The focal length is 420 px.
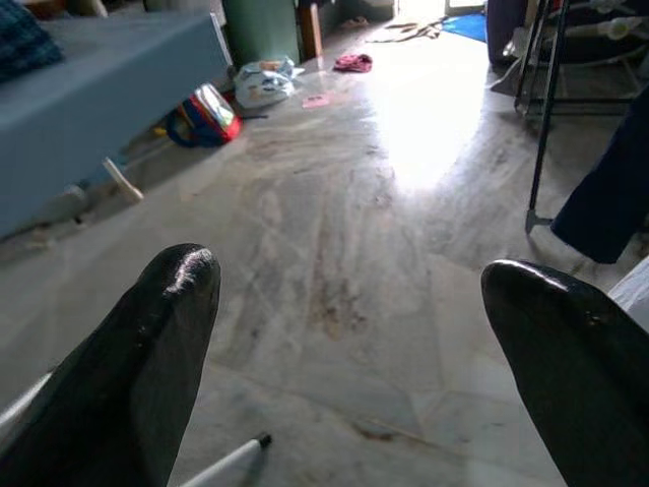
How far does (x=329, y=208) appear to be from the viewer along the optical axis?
1.294 m

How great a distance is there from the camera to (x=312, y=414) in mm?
820

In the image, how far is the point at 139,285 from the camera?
0.077 meters

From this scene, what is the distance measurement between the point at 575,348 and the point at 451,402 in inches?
32.25

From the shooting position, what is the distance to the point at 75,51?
27.8 centimetres

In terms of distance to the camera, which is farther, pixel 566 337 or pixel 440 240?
pixel 440 240

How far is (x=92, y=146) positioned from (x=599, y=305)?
260mm

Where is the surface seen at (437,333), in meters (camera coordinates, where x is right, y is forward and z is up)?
(0.251, 0.911, -0.201)

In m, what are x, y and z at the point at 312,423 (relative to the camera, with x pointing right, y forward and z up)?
(-0.023, 0.808, -0.354)

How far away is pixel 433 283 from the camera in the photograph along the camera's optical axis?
1.020m

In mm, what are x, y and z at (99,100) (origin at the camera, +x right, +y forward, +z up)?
(-135, 245, 86)

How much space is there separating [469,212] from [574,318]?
1.196m

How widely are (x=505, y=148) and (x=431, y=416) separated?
100.7 cm

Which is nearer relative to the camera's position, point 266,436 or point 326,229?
point 266,436

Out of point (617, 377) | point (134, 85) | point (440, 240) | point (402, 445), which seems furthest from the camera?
point (440, 240)

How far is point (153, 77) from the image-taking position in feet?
0.925

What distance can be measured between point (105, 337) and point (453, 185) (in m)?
1.333

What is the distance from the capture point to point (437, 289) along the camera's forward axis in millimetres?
1005

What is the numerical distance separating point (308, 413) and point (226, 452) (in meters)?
0.170

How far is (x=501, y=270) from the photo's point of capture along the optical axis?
0.315 feet

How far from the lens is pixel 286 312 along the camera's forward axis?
1.010 metres

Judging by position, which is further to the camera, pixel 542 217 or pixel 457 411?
pixel 542 217

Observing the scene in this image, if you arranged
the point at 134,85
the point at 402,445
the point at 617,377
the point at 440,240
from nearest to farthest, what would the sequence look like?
the point at 617,377, the point at 134,85, the point at 402,445, the point at 440,240
